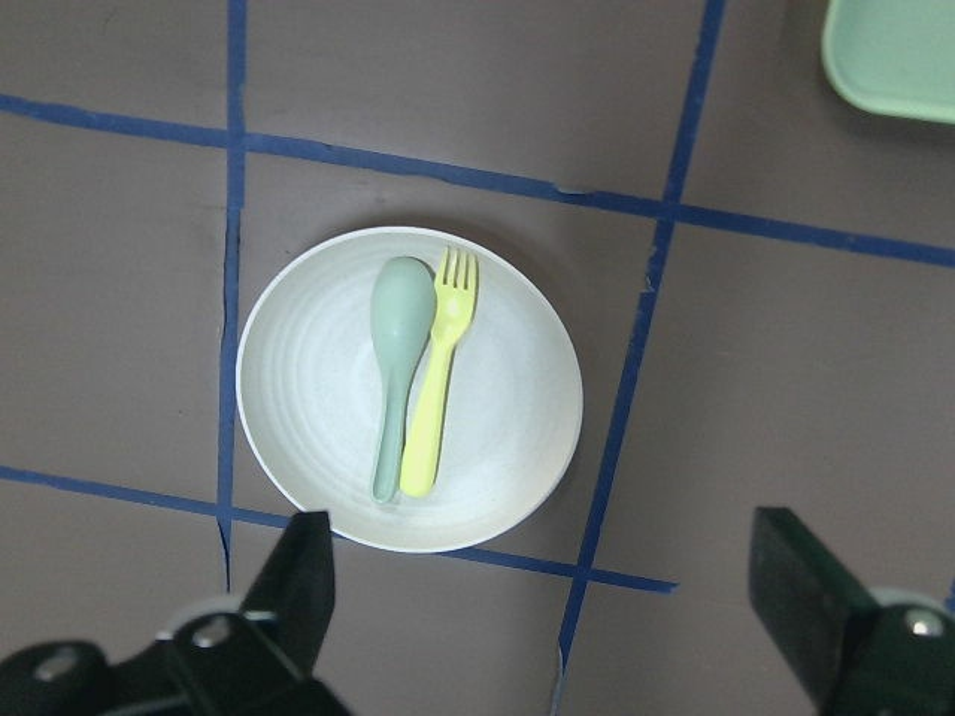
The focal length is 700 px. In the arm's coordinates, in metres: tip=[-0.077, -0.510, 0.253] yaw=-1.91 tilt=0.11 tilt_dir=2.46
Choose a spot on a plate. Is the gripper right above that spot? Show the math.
Plate: pixel (306, 372)
Where the gripper would land: (535, 295)
Offset right in the image ~ -0.137 m
Offset up in the image ~ -0.050 m
Image right, in the arm's axes = (cos(yaw), sin(yaw)) = (cos(-1.91), sin(-1.91)) = (-0.333, -0.943)
Image up, in the arm's axes = (-sin(yaw), cos(yaw)) = (0.943, -0.333)
Move = offset right * image right + offset up * image up = -0.137 * (-0.333, -0.943) + (-0.050) * (0.943, -0.333) = (-0.002, 0.146) m
Target = tip + move = (-0.077, -0.510) + (-0.002, 0.146) = (-0.079, -0.364) m
Length of the move = sqrt((-0.002)**2 + 0.146**2) = 0.146 m
Lined up (within 0.02 m)? 0.146 >= 0.02, so no
